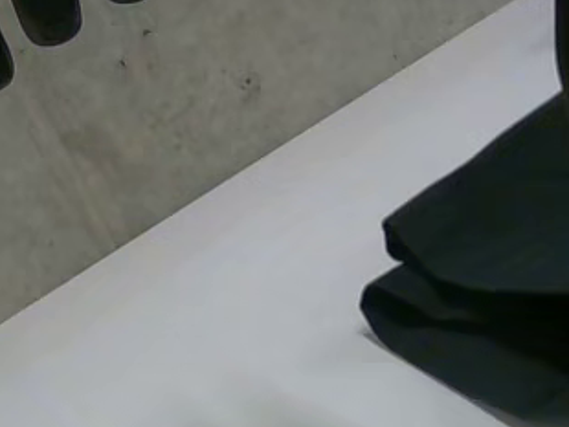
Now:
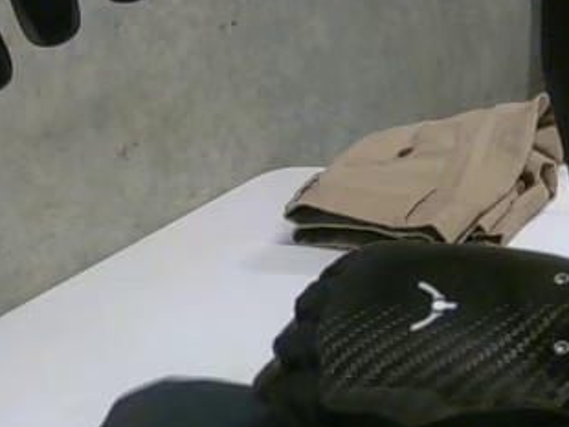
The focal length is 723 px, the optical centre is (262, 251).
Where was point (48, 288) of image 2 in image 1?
[312, 125]
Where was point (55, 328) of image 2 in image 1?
[324, 147]
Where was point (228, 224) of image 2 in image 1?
[494, 35]
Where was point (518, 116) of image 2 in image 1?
out of view
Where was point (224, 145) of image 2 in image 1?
out of view
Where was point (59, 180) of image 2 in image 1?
[312, 13]
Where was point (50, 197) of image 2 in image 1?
[304, 31]
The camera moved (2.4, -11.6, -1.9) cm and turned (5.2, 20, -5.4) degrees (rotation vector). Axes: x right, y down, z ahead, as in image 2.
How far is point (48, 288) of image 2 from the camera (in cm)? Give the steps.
In image 1: (312, 125)
Lens distortion: small
Corrected for the turn = (312, 125) rotated by (-5.2, -20, 5.4) degrees = (64, 182)
Parallax in y = 182 - 288 = -106 px
Pixels from centre = 182 - 251 = -69 px
Depth = (focal length * move down - pixels from centre * move ahead) / parallax = (723 * (-11.6) - (-69) * (-1.9)) / (-106) = (-8386.8 - 131.1) / (-106) = -8517.9 / (-106) = 80.4 cm
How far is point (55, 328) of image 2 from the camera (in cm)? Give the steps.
In image 1: (324, 147)
Lens distortion: small
Corrected for the turn = (324, 147) rotated by (-5.2, -20, 5.4) degrees = (75, 206)
Parallax in y = 206 - 328 = -122 px
Pixels from centre = 206 - 251 = -45 px
Depth = (focal length * move down - pixels from centre * move ahead) / parallax = (723 * (-11.6) - (-45) * (-1.9)) / (-122) = (-8386.8 - 85.5) / (-122) = -8472.3 / (-122) = 69.4 cm
